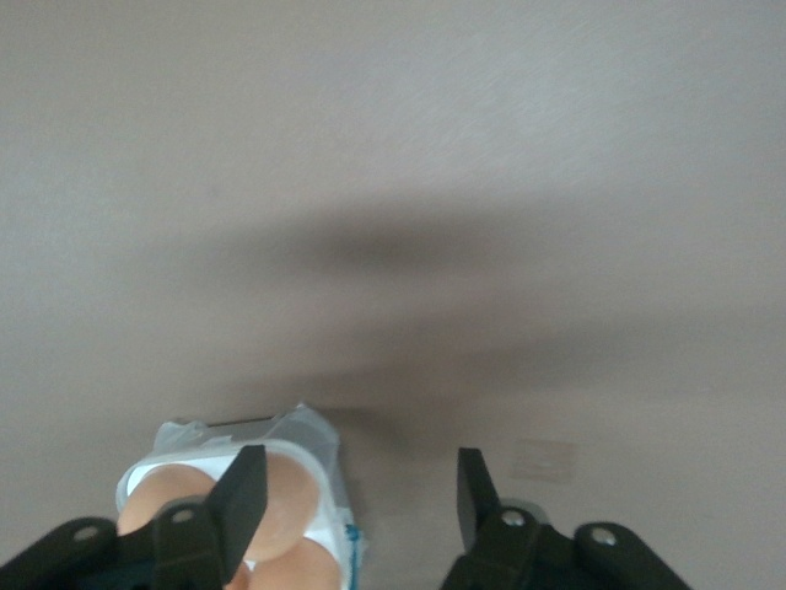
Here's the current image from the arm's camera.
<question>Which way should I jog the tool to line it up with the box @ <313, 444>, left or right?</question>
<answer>From what I can see, left.</answer>
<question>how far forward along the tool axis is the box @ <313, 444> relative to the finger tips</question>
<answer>Roughly 5 centimeters ahead of the tips.</answer>
